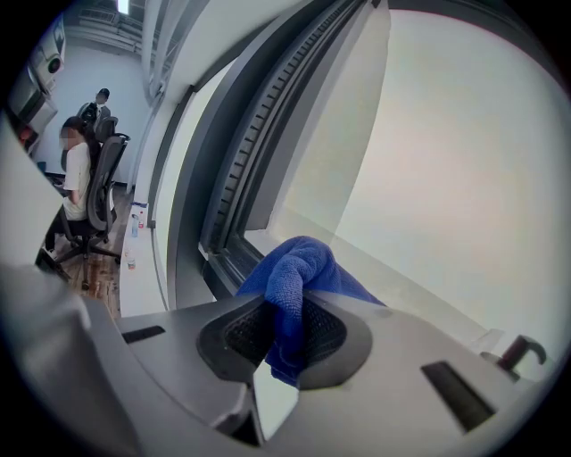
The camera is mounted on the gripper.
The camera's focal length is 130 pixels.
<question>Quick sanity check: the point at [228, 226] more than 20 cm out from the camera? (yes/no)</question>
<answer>No.</answer>
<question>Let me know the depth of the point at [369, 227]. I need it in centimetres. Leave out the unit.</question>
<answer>13.0</answer>
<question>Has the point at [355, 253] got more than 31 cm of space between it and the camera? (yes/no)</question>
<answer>No.</answer>
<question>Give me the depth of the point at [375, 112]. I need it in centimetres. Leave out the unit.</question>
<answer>12.3</answer>
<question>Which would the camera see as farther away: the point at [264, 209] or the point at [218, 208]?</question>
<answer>point at [264, 209]</answer>
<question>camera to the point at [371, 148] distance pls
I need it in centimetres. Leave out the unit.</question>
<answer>12.9</answer>
